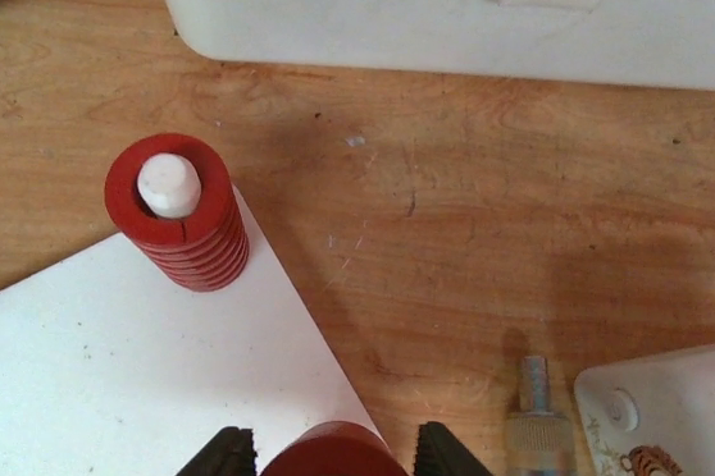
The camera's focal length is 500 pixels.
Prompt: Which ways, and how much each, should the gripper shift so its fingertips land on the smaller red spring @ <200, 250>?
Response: Left: 35 mm, up: 22 mm, forward: 44 mm

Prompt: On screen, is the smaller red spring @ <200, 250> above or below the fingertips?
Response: Above

